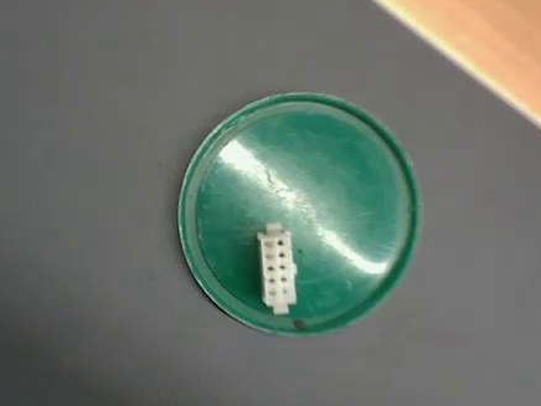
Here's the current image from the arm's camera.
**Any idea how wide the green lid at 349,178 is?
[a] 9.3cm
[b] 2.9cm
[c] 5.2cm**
[a]

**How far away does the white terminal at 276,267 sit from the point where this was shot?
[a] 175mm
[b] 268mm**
[b]

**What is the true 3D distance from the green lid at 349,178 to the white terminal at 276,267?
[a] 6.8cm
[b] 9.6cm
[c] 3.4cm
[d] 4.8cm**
[d]

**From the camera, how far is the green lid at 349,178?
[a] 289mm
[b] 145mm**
[a]

